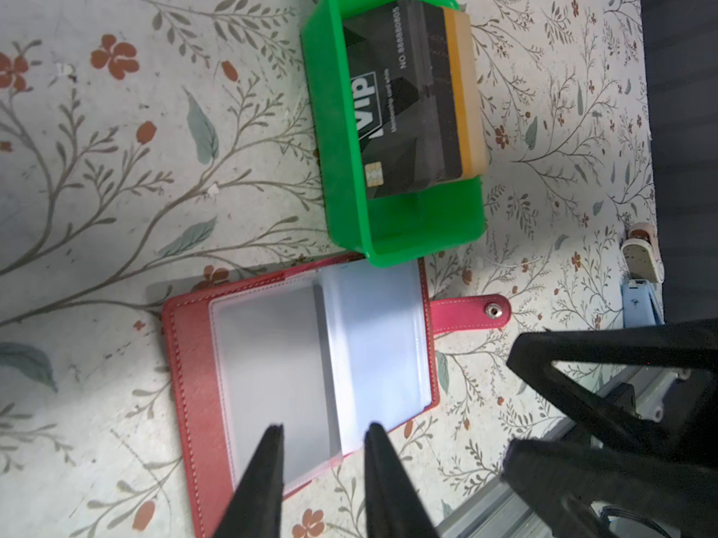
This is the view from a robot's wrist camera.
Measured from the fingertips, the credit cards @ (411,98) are 5.9in away.
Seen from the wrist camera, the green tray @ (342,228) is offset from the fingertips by 0.5in to the right.
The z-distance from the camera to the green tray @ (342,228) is 7.4in.
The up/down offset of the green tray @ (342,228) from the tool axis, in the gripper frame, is 0.3in up.
